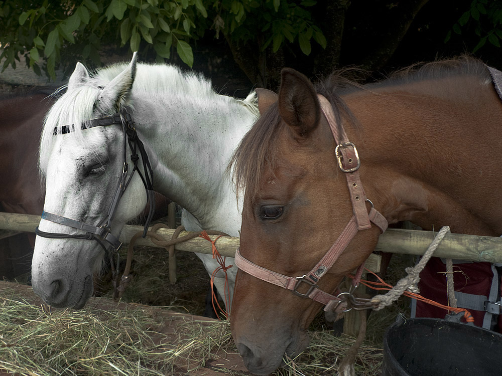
[INFO] the brass buckle located at (341, 157) actual length: 6.0 cm.
[INFO] the brass buckle located at (341, 157) measured width: 4.1 cm.
[INFO] the brass buckle located at (341, 157) observed depth: 100.2 cm.
[INFO] distance camera to the white horse located at (98, 166): 130.1 cm.
